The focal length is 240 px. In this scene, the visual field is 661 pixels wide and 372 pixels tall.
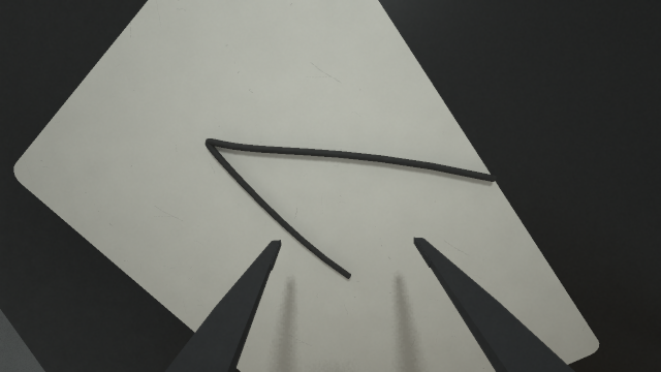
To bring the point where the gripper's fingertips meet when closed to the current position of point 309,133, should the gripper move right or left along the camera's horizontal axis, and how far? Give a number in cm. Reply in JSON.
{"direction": "left", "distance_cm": 2.8}

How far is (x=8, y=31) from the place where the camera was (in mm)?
183

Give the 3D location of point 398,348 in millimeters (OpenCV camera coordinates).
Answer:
(71, 172, 255)

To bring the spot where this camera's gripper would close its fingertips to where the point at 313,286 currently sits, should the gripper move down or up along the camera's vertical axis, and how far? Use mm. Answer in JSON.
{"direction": "down", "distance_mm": 63}

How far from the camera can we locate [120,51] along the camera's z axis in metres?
0.18

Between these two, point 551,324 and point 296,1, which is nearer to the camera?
point 296,1

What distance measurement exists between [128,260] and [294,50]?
0.25 m

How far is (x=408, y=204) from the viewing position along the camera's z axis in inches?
8.18

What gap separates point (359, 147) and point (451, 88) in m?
0.08

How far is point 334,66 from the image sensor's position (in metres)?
0.18

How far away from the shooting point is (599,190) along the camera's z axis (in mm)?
198

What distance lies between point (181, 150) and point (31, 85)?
0.12m

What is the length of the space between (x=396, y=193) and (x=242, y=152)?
5.26 inches

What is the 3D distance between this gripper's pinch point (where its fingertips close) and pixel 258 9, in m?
0.17

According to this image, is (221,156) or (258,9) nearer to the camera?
(258,9)

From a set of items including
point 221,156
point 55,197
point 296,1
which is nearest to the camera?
point 296,1

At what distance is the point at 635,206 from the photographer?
0.20m

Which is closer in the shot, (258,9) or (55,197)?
(258,9)

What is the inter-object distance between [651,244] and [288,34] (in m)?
0.35

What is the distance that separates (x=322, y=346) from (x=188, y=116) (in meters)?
0.26

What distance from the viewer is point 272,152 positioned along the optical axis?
19.5 cm

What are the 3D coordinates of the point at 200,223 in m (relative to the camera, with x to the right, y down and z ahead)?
(-0.119, 0.035, 0.223)

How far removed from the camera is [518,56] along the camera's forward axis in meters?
0.17

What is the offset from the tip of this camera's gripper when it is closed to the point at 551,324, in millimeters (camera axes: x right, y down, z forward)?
(205, 100, 79)

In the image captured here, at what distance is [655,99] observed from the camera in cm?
17.6

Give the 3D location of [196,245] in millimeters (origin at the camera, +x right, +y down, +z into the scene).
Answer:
(-127, 56, 230)

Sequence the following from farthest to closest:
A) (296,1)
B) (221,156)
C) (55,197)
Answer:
(55,197)
(221,156)
(296,1)
